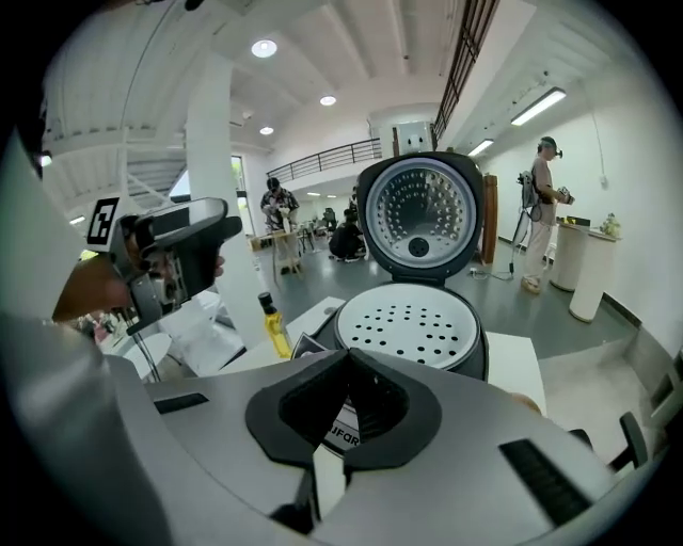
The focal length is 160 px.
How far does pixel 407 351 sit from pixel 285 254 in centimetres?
276.0

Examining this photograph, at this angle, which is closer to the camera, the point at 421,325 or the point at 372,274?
the point at 421,325

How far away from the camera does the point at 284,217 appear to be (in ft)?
7.033

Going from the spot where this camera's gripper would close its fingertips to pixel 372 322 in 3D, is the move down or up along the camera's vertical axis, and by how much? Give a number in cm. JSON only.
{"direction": "down", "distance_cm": 5.0}

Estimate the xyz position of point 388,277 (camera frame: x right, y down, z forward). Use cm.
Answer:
(52.0, 8.3, 210.0)

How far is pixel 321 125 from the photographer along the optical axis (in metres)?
5.294

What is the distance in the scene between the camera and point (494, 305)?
3.972ft

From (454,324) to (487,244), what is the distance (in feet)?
8.163

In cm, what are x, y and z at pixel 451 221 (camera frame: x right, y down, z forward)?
(20.8, -10.3, 28.9)

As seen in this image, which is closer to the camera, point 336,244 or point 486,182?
point 486,182

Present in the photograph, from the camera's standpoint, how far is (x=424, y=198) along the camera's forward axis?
297 millimetres

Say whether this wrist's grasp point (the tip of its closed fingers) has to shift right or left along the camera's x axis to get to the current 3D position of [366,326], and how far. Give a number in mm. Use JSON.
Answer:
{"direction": "right", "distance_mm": 40}

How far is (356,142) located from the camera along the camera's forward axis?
5393 millimetres

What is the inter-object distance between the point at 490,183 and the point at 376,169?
2462mm

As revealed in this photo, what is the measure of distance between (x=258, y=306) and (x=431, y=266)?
1254 mm

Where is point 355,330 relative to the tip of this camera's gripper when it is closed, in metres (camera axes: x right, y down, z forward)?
(0.019, 0.060, 0.193)

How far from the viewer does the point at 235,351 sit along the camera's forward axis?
1190 millimetres

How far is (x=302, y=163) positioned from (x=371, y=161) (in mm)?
3037

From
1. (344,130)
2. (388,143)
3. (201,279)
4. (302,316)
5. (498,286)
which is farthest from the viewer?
(344,130)

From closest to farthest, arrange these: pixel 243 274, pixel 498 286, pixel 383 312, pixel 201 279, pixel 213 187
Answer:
pixel 201 279 → pixel 383 312 → pixel 213 187 → pixel 243 274 → pixel 498 286

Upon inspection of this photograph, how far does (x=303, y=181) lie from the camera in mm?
6303

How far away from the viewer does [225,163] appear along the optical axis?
0.802 m

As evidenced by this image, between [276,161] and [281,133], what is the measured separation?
133.1cm

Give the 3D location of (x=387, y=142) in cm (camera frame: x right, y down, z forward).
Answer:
(59.2, -201.6, 207.6)

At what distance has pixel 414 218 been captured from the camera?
32.5cm

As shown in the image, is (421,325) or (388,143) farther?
(388,143)

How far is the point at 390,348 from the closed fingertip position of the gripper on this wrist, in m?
0.174
